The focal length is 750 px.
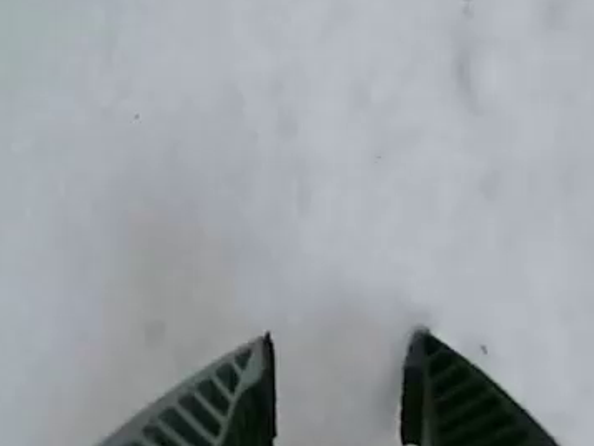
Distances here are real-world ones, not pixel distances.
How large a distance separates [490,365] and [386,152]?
4.9cm

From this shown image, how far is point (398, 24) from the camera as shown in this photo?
0.168 meters

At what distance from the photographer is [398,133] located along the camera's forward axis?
0.531 feet

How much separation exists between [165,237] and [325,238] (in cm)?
3.9

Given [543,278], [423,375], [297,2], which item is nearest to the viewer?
[423,375]

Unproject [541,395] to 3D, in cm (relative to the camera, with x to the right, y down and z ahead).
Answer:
(4.5, 3.2, 14.1)

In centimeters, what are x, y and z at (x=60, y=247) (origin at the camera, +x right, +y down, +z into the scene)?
(-5.8, 0.6, 18.5)

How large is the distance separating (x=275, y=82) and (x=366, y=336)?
6.2 centimetres

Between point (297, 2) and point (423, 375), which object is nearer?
point (423, 375)

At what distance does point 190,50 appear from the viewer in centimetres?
18.5

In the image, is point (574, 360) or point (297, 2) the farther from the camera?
point (297, 2)

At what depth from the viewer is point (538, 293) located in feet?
0.477

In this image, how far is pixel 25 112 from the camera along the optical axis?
7.80 inches

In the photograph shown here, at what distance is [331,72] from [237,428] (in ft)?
0.293

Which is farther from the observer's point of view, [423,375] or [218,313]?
[218,313]

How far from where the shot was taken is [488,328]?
0.147 metres

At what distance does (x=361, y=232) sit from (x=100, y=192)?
0.067 metres

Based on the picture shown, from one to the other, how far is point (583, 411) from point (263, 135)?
0.088 meters

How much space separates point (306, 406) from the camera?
15.6 cm

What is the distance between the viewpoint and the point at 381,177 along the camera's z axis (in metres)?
0.161

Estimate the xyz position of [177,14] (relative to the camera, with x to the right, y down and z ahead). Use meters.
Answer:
(-0.030, -0.052, 0.188)

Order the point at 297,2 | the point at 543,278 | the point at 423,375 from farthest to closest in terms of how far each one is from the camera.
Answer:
the point at 297,2, the point at 543,278, the point at 423,375

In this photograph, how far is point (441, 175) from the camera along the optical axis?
0.157 m
